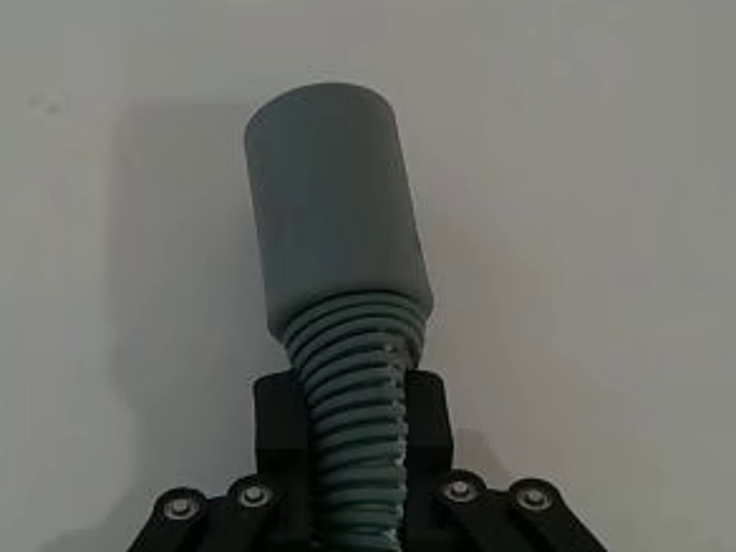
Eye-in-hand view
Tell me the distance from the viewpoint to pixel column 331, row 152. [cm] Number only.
17.9
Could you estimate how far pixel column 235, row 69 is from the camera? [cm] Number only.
20.5
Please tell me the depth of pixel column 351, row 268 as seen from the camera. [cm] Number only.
17.0
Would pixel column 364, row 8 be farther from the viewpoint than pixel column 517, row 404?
yes
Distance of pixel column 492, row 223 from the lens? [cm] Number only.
19.5
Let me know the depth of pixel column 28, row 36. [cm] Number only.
20.5
